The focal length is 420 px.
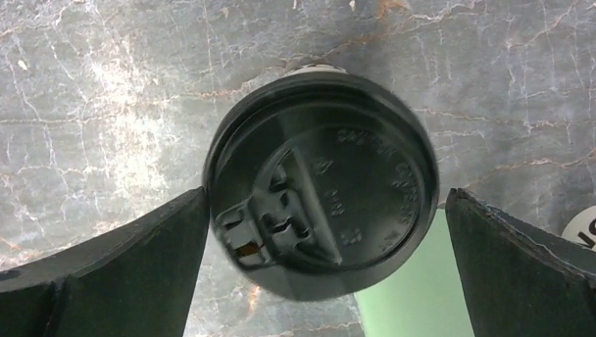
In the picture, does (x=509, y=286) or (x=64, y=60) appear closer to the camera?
(x=509, y=286)

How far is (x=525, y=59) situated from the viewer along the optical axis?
9.95 inches

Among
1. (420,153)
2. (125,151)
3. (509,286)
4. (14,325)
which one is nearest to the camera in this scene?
(14,325)

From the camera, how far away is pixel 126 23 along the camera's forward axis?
0.24 meters

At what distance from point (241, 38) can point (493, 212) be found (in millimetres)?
181

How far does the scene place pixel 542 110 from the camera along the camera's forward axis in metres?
0.27

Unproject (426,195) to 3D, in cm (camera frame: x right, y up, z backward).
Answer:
(4.6, -0.9, -14.7)

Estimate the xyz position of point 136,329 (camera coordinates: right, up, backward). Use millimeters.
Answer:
(-36, -36, -99)

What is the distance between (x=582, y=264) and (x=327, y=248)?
0.09 m

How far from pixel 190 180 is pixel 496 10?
0.711 feet

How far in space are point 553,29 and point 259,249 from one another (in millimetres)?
227

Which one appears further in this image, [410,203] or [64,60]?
[64,60]

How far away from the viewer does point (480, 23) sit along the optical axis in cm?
24.5

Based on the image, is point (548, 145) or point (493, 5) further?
point (548, 145)

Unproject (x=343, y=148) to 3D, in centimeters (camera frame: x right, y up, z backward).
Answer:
(1.5, 0.7, -13.9)

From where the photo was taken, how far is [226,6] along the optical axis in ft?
0.79

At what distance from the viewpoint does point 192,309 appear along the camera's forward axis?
12.28 inches

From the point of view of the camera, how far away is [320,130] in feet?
0.45

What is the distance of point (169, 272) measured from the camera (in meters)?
0.12

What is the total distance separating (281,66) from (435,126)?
106 millimetres

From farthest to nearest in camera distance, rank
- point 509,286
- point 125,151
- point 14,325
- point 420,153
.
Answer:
point 125,151 > point 420,153 > point 509,286 > point 14,325

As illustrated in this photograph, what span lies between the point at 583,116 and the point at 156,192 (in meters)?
0.29

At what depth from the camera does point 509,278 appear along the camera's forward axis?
0.314ft
